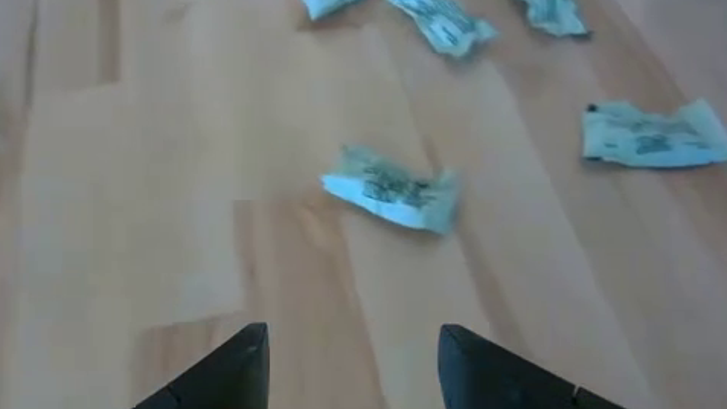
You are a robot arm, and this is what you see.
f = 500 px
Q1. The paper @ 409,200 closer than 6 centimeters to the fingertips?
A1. Nope.

